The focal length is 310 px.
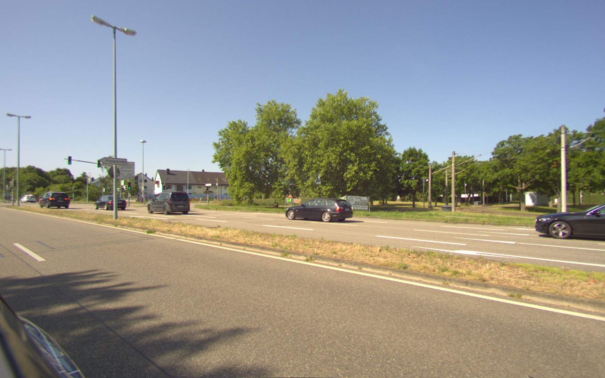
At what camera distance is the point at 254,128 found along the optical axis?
48.8m

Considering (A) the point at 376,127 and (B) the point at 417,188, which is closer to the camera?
(A) the point at 376,127

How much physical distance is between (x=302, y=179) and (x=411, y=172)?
22.2 meters

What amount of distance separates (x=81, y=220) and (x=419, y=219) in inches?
798

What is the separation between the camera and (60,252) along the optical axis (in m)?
8.12

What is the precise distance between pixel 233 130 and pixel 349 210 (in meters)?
34.2

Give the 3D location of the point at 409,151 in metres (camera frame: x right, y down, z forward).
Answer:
(19.34, -6.19, 54.44)

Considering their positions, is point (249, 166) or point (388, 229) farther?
point (249, 166)

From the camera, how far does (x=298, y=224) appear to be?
16361 millimetres

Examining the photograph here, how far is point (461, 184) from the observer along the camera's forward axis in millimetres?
68580

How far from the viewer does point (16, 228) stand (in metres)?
14.4

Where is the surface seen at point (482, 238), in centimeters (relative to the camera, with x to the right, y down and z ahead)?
(653, 174, 1113)

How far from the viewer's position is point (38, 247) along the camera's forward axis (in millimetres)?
8997

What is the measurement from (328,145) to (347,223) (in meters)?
19.1

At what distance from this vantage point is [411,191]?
5629cm

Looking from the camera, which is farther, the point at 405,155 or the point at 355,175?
the point at 405,155

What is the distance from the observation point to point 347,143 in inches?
1373

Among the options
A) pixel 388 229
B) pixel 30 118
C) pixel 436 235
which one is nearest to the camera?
pixel 436 235

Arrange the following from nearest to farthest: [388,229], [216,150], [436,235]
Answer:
[436,235] < [388,229] < [216,150]

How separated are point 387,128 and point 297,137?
37.3 feet

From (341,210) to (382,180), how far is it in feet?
78.0

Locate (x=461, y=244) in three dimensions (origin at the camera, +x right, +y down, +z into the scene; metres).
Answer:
(4.75, 1.61, 9.12)

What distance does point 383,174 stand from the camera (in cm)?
3929
